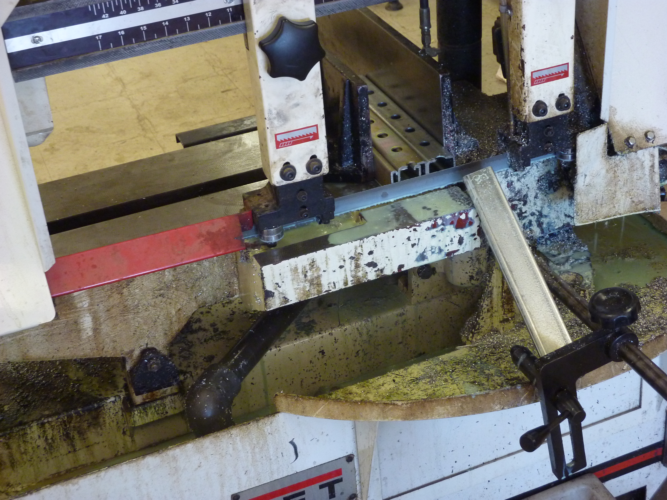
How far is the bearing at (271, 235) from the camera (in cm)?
143.1
